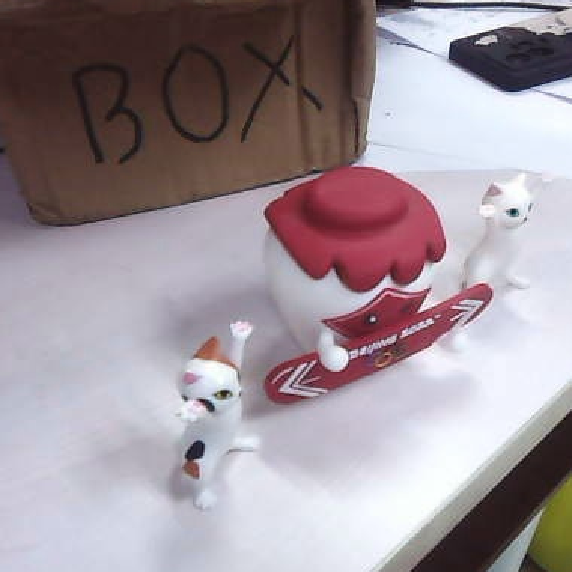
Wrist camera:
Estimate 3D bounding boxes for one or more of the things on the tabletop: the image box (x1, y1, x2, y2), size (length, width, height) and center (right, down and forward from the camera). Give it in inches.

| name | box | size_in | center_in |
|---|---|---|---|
| white cat figurine | [176, 321, 259, 510] | [1.3, 0.6, 2.0] | [-0.8, 1.7, 8.6] |

